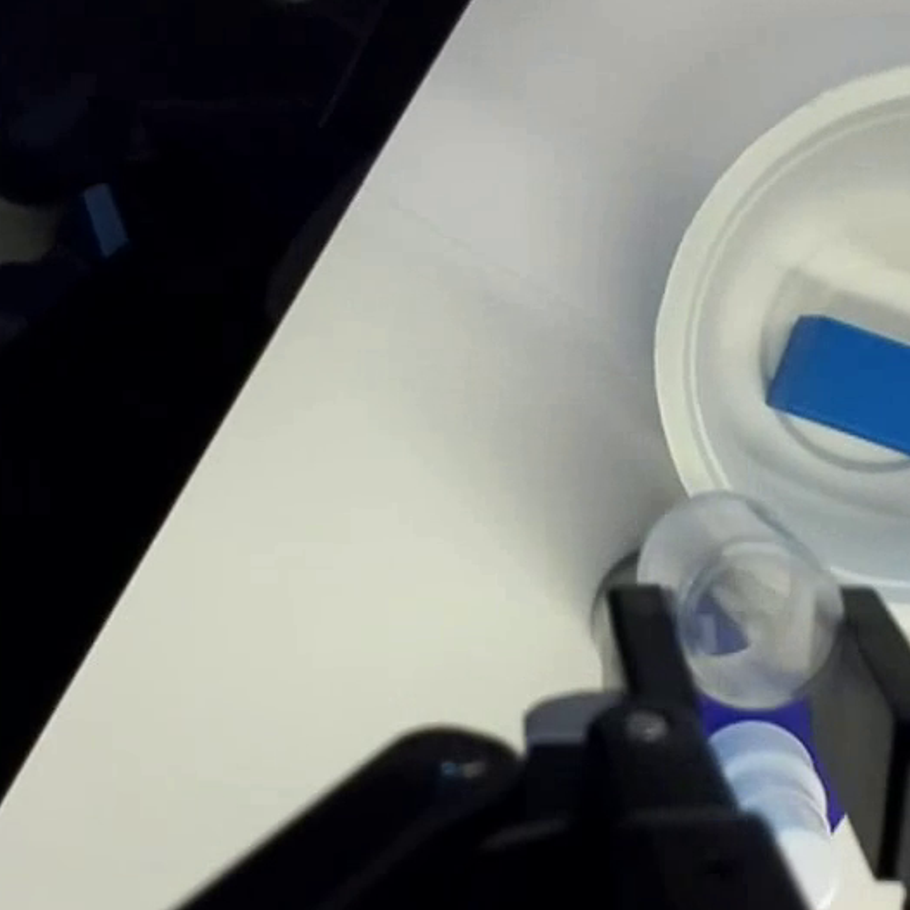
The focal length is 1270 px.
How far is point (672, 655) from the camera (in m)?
0.146
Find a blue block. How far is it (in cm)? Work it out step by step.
Location: (864, 384)
Opposite edges: (870, 440), (904, 344)
Apparent span = √((904 − 870)² + (440 − 344)²) = 102 px
True span ≈ 2.9 cm
Distance = focal length × true span ÷ apparent span = 1270 × 2.9 ÷ 102 = 36.1 cm
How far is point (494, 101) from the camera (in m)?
0.390
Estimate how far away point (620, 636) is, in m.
0.156
